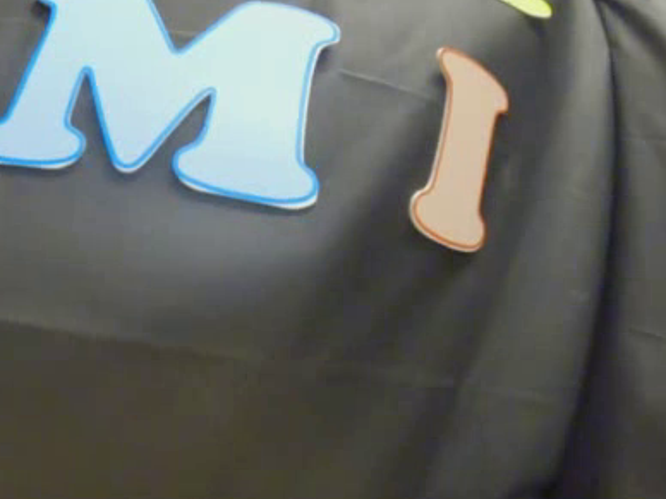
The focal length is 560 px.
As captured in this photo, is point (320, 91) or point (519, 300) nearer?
point (320, 91)

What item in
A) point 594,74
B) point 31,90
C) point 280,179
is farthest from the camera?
point 594,74

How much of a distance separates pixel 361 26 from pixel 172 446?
30.05 inches

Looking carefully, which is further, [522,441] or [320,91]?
[522,441]

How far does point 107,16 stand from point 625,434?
1092 mm

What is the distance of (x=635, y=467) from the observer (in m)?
0.793

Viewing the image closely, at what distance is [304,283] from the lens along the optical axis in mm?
721

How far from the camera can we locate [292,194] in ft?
2.388

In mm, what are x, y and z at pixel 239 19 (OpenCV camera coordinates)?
(-107, -380, 719)

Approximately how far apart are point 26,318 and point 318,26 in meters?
0.623

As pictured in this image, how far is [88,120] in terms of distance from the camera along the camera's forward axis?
613 millimetres

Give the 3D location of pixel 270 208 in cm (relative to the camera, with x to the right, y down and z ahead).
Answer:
(-7.8, -6.1, 70.6)

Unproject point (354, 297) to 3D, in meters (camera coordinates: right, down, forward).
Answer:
(0.030, 0.074, 0.760)

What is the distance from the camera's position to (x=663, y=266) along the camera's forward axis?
0.909 metres

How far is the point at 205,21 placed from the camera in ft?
2.300

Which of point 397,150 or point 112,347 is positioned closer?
point 112,347

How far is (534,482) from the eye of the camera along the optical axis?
960mm

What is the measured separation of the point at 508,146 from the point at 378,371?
529mm

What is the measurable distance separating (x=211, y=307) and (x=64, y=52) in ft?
1.388

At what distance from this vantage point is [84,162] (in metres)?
0.603

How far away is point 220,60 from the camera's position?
27.52 inches

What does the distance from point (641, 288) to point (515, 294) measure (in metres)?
0.271

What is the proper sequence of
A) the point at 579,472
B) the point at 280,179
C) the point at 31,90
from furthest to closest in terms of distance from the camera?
the point at 579,472
the point at 280,179
the point at 31,90
